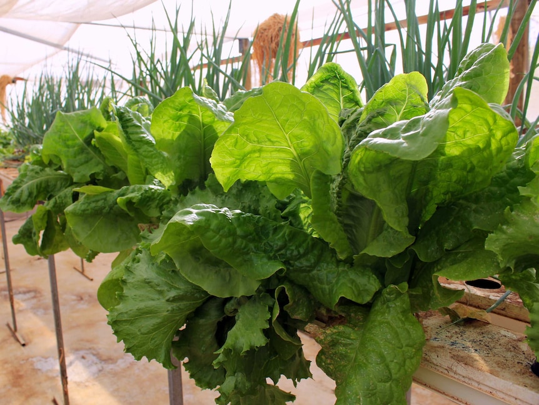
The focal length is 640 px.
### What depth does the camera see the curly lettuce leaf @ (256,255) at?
0.721 metres

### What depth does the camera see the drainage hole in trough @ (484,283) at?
0.814 metres

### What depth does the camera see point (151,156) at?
0.841 metres

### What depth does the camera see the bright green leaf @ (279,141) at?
0.708 metres

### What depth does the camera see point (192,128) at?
0.789 metres

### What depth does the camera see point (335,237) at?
0.712 metres

